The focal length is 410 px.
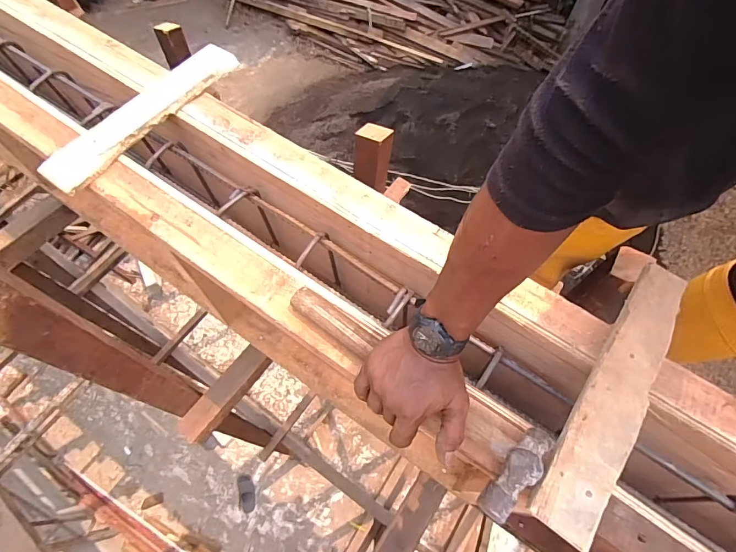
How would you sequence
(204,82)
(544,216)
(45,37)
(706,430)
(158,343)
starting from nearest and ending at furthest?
(544,216) < (706,430) < (204,82) < (45,37) < (158,343)

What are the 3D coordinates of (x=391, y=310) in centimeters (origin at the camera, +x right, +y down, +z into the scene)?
(3.3, 4.7, 55.4)

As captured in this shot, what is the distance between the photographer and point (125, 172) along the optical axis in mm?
596

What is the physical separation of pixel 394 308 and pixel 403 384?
158 millimetres

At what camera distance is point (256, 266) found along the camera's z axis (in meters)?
0.530

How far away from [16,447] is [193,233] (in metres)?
1.872

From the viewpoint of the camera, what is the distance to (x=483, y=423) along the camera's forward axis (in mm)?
431

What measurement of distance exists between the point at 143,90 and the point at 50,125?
14.7 centimetres

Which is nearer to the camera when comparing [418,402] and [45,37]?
[418,402]

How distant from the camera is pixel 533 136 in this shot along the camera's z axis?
24.3 centimetres

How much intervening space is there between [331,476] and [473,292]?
1.614m

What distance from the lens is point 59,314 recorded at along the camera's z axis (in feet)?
1.393

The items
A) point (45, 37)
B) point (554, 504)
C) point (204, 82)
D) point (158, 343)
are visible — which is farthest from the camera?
point (158, 343)

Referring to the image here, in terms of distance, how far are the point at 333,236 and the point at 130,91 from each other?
1.382 feet

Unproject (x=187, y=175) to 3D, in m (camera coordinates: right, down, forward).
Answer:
(-0.369, -0.206, 0.831)

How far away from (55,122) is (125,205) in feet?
0.674

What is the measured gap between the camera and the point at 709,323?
61.3cm

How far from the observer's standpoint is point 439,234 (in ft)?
1.846

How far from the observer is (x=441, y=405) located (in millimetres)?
408

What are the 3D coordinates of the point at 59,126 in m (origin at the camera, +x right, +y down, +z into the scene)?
(-0.473, -0.229, 0.622)

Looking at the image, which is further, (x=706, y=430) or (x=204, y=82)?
(x=204, y=82)

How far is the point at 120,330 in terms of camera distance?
1.552 meters

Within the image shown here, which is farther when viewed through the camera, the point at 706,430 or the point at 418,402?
the point at 706,430
